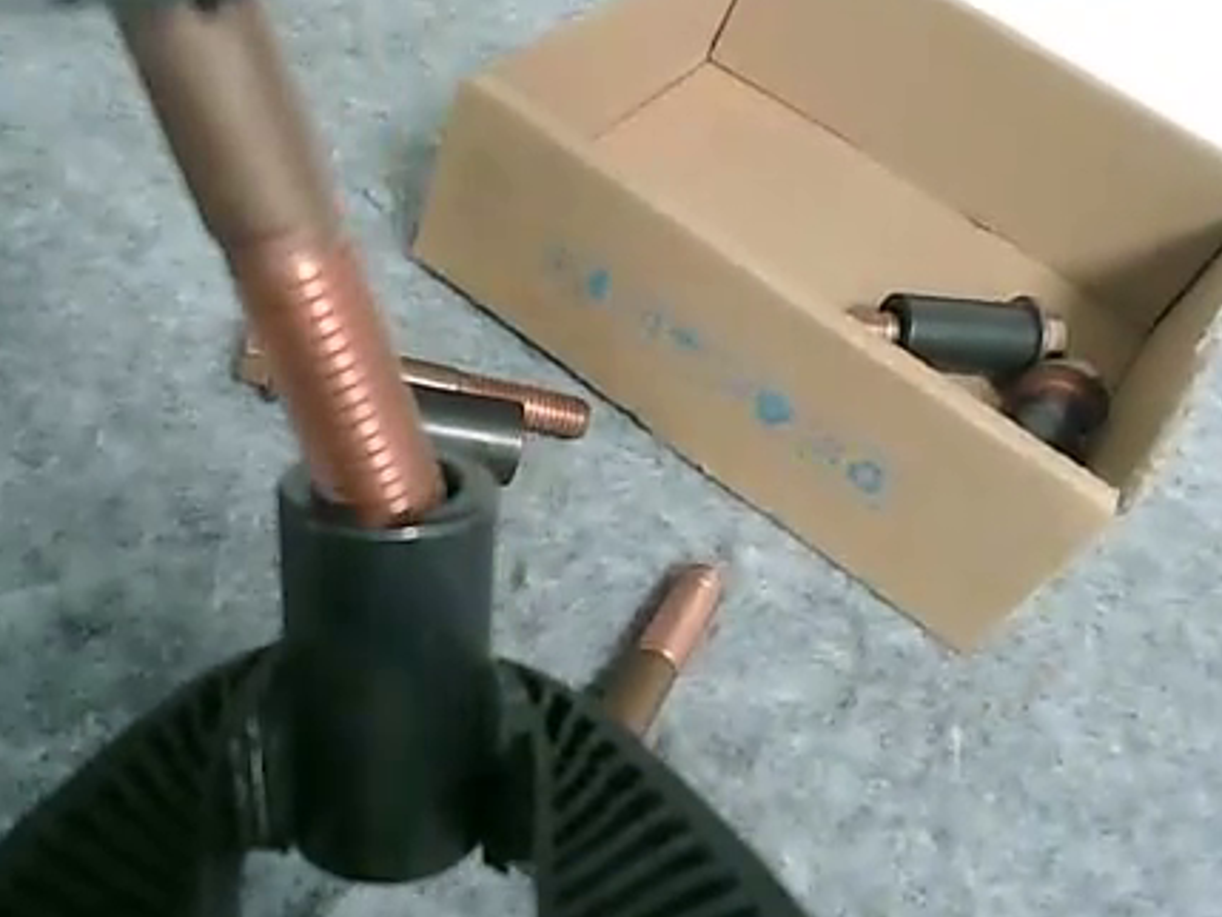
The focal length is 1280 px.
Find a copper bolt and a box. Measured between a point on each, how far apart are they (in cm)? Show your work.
Copper bolt: at (636, 684), depth ≈ 23.0 cm
Box: at (787, 135), depth ≈ 37.2 cm
Difference in the image plane ≈ 14.7 cm
Depth difference = 37.2 - 23.0 = 14.2 cm
Straight-line distance = √(difference in the image plane² + depth difference²) = √(14.7² + 14.2²) = 20.4 cm
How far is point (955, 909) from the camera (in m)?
0.22
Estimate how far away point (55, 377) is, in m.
0.26
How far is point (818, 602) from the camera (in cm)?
26.2
